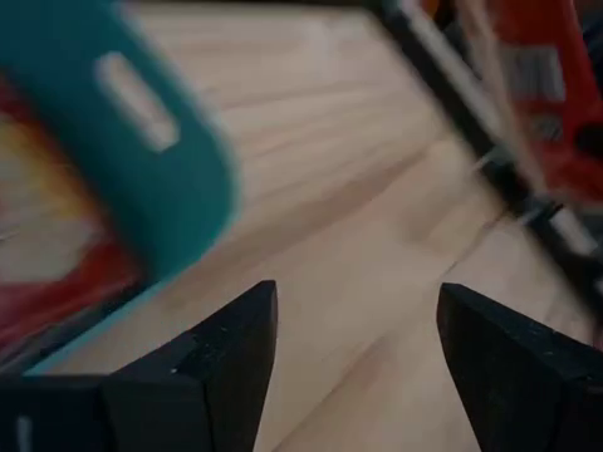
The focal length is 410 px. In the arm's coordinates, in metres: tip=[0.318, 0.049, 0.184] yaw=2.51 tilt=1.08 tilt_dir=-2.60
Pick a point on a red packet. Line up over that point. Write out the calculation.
Red packet: at (27, 261)
Spot straight below the gripper: (153, 413)
Error right in the image ≈ -0.086 m
Error up in the image ≈ 0.048 m
Image right, in the arm's axes = (cos(yaw), sin(yaw)) = (cos(2.51), sin(2.51)) = (-0.807, 0.590)
Image up, in the arm's axes = (-sin(yaw), cos(yaw)) = (-0.590, -0.807)
Move = error right · image right + error up · image up = -0.086 · (-0.807, 0.590) + 0.048 · (-0.590, -0.807) = (0.041, -0.089) m
New position = tip + move = (0.318, 0.049) + (0.041, -0.089) = (0.359, -0.040) m
Length of the move = √(0.041² + (-0.089)²) = 0.098 m
Lined up already (within 0.02 m)? 0.098 ≥ 0.02, so no
